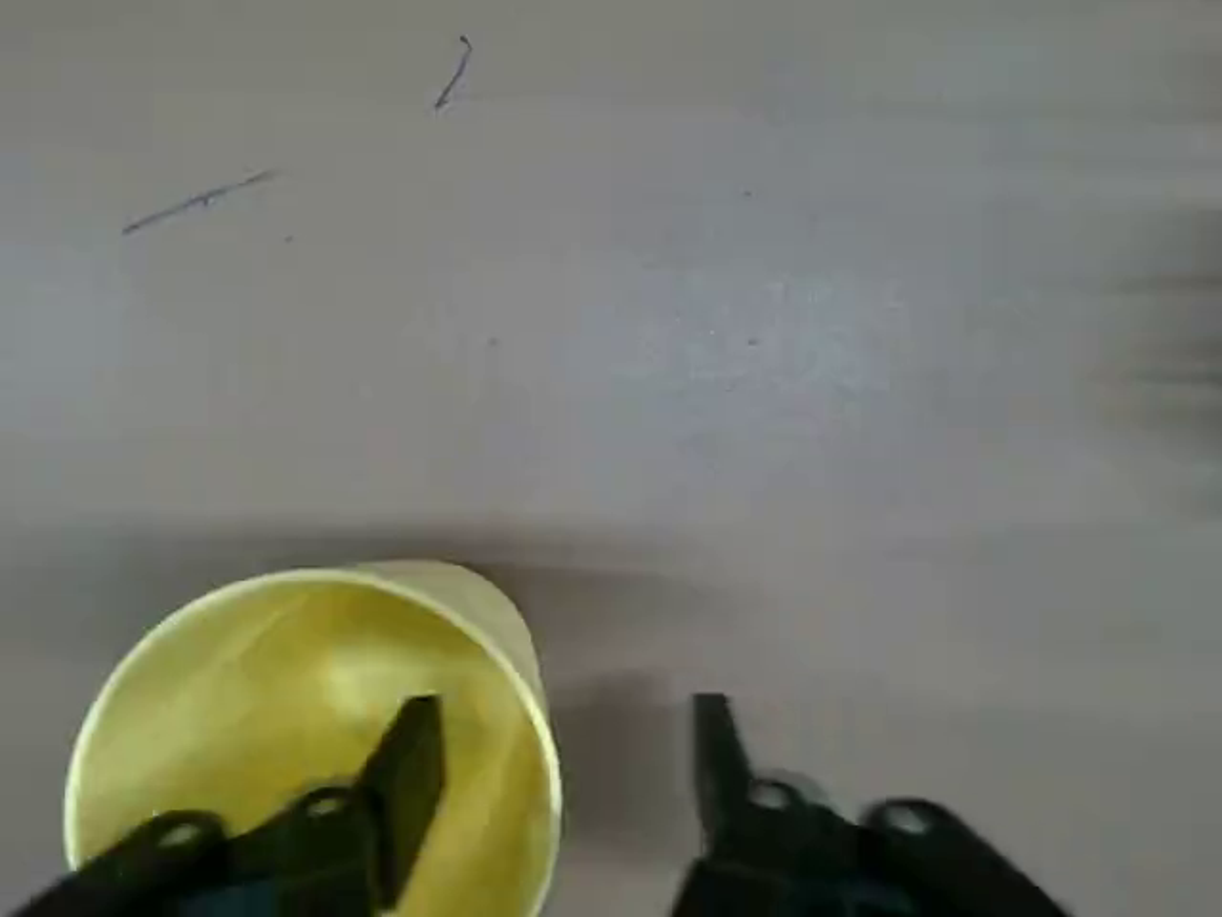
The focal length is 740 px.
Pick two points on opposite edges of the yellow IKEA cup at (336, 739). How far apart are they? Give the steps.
Physical size ~ 7.2 cm
Endpoints: (79, 739), (552, 739)
Apparent size = 552 - 79 = 473 px
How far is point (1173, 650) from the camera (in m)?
0.200
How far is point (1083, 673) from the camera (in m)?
0.199
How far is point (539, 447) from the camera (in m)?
0.195
